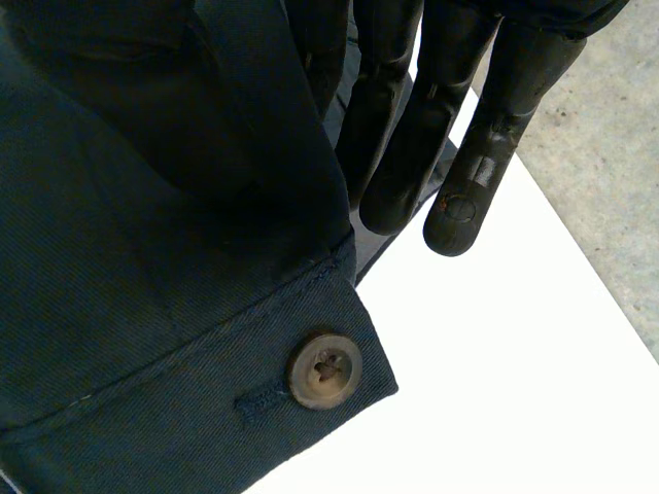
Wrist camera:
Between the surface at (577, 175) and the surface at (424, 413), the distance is 0.423 m.
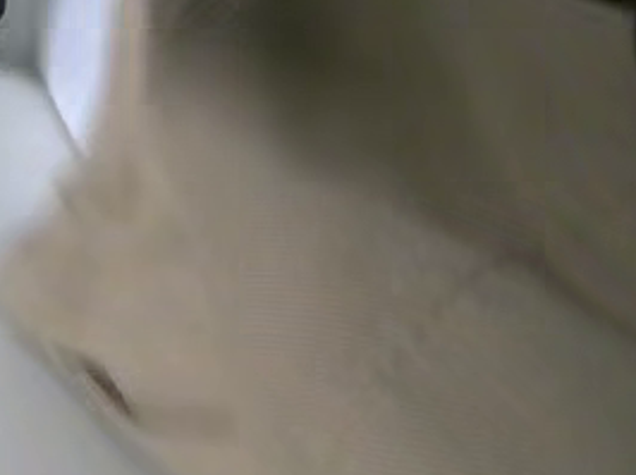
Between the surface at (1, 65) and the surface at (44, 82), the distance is 0.036 m.
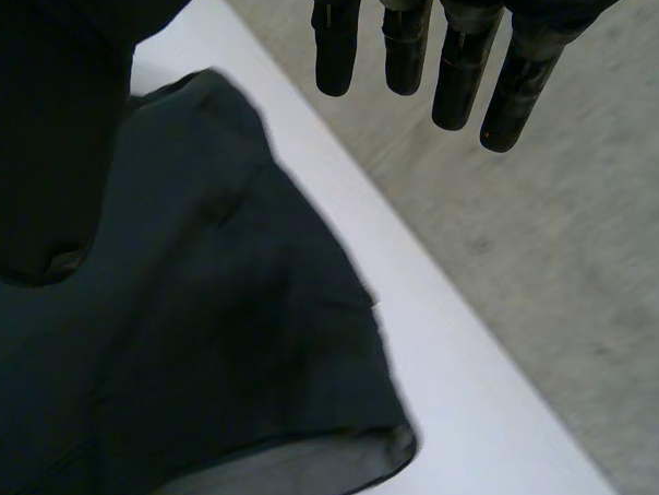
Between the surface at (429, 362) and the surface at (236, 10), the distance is 0.711 m.
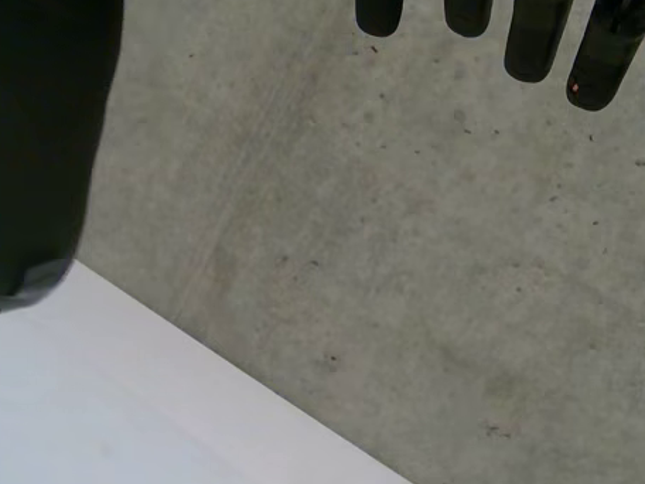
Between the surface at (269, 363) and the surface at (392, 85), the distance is 0.372 m.
